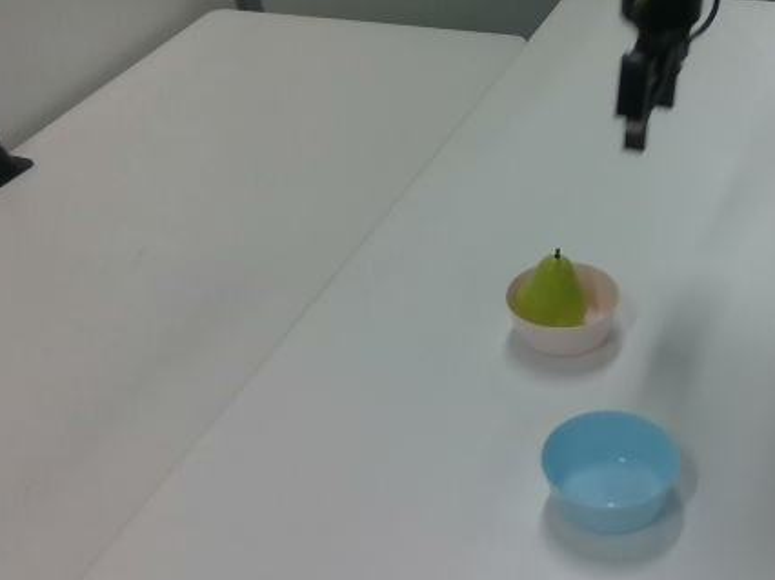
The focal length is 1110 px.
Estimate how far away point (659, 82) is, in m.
1.015
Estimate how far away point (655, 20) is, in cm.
98.4
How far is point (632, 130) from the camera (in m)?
1.035
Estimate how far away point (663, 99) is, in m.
1.116
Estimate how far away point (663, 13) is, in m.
0.979
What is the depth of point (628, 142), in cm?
104.5
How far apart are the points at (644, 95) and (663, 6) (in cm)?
7.8
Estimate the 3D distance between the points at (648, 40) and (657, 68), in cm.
3.1
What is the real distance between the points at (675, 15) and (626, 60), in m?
0.059
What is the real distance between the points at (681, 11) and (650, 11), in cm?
2.7
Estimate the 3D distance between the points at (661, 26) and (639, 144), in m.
0.113
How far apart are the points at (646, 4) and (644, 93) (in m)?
0.078
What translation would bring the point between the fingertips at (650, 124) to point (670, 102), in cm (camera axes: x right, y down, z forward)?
2.4, -2.6, 2.7
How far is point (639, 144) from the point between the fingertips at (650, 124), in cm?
5.6
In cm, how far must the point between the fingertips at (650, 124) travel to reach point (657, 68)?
8.2
